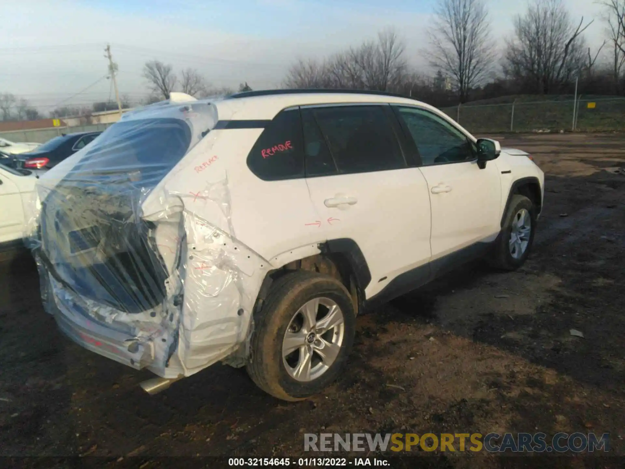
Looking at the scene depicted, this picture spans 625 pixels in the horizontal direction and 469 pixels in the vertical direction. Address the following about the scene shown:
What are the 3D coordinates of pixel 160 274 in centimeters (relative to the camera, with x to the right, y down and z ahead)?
(-80, 21, 247)

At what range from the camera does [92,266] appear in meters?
2.96

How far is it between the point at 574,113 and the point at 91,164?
29047 millimetres

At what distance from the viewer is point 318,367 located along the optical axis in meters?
3.10

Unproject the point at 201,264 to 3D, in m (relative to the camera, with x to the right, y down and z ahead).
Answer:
(-0.56, 0.15, 2.39)

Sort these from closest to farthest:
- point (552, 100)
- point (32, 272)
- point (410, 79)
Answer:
point (32, 272) → point (552, 100) → point (410, 79)

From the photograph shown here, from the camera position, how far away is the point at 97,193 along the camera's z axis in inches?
110

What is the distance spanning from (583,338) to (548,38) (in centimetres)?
5048

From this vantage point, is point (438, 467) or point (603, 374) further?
point (603, 374)

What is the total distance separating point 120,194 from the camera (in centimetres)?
260

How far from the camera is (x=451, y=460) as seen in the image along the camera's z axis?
250 centimetres

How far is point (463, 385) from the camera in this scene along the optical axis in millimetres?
3123

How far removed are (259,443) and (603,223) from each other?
6.31 meters

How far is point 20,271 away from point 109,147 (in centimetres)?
359

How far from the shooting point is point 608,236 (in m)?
6.19

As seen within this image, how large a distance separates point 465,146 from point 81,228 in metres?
3.28

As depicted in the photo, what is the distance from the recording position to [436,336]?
12.5 feet

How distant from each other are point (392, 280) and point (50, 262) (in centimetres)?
243

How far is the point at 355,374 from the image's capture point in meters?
3.33

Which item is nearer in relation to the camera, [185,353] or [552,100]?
[185,353]

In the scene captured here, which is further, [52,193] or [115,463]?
[52,193]

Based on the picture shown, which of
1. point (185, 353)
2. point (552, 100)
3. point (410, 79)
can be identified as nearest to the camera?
point (185, 353)

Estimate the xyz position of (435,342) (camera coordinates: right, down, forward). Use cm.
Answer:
(97, 85, 372)
